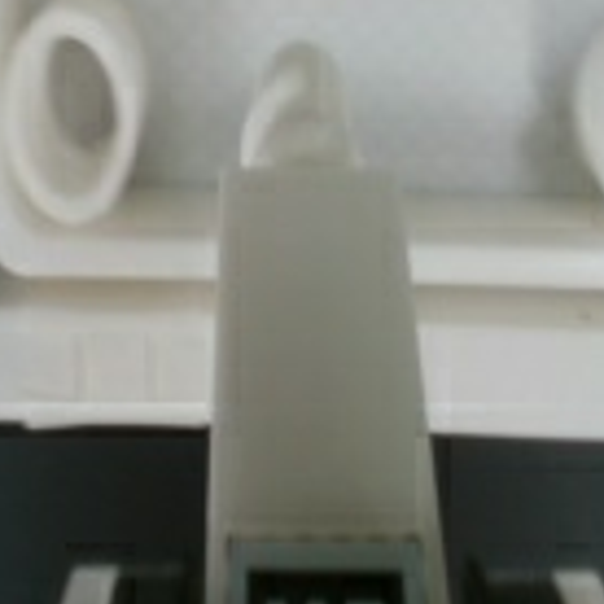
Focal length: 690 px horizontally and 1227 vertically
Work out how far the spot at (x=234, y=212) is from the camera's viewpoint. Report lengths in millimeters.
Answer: Around 95mm.
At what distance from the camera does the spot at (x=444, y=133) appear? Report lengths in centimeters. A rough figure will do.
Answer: Roughly 22cm.
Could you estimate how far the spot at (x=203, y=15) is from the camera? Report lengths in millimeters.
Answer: 201mm from the camera.
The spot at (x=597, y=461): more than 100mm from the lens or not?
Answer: yes
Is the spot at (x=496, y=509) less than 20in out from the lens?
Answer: yes
